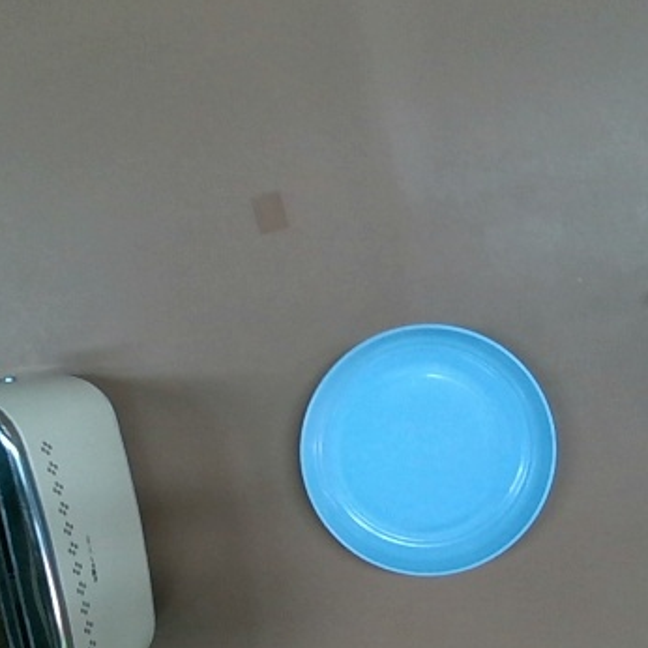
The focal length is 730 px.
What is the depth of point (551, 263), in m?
0.570
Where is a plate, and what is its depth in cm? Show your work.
Location: (427, 429)
Opposite edges: (300, 449), (555, 449)
Apparent span = 555 - 300 = 255 px
Physical span ≈ 20.0 cm
Distance = focal length · physical span / apparent span = 730 · 20.0 / 255 = 57.3 cm
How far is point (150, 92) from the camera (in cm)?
56.8
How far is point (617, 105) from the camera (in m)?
0.554
